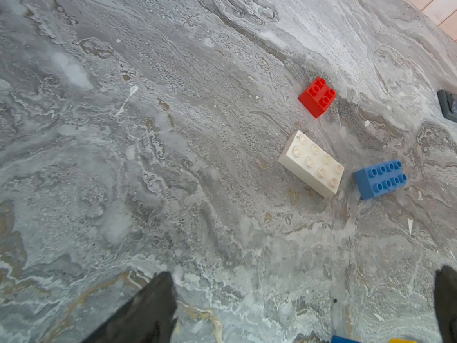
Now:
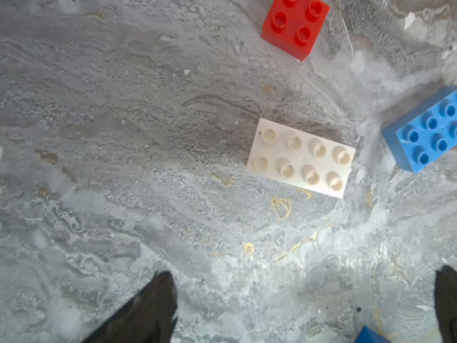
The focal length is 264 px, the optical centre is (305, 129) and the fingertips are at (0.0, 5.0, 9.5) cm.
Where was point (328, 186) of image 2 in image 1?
[330, 185]
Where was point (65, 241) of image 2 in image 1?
[147, 161]
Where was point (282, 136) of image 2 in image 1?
[310, 144]
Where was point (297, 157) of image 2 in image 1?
[316, 160]
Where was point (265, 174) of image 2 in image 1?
[298, 161]
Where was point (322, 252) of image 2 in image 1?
[314, 240]
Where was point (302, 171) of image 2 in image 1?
[317, 169]
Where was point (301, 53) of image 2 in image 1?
[319, 110]
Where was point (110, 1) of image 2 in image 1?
[229, 50]
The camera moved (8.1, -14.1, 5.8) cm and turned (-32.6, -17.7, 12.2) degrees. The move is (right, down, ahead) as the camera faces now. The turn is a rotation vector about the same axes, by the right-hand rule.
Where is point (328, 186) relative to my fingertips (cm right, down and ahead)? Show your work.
Same point in image 1: (330, 185)
Lens distortion: small
Corrected for the turn = (330, 185) rotated by (32.6, 17.7, -12.2) degrees = (419, 10)
Disparity in y = 10 - 186 = -176 px
Pixels from centre = 10 - 129 = -119 px
Depth = (focal length * move down - pixels from centre * move ahead) / disparity = (264 * (-14.1) - (-119) * 5.8) / (-176) = (-3722.4 - (-690.2)) / (-176) = -3032.2 / (-176) = 17.2 cm
Right of the camera ≈ 1.5 cm
Down from the camera ≈ 3.5 cm
From the fingertips = (right, down, depth) - fingertips = (1.5, 3.5, 17.2) - (0.0, 5.0, 9.5) = (1.5, -1.5, 7.7) cm
Would closing now pinch that exact spot? no
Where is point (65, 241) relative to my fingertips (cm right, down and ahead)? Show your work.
Same point in image 1: (147, 161)
Lens distortion: small
Corrected for the turn = (147, 161) rotated by (32.6, 17.7, -12.2) degrees = (231, 32)
Disparity in y = 32 - 241 = -209 px
Pixels from centre = 32 - 129 = -97 px
Depth = (focal length * move down - pixels from centre * move ahead) / disparity = (264 * (-14.1) - (-97) * 5.8) / (-209) = (-3722.4 - (-562.6)) / (-209) = -3159.8 / (-209) = 15.1 cm
Right of the camera ≈ -13.8 cm
Down from the camera ≈ 6.0 cm
From the fingertips = (right, down, depth) - fingertips = (-13.8, 6.0, 15.1) - (0.0, 5.0, 9.5) = (-13.8, 1.0, 5.6) cm
Would closing now pinch that exact spot? no
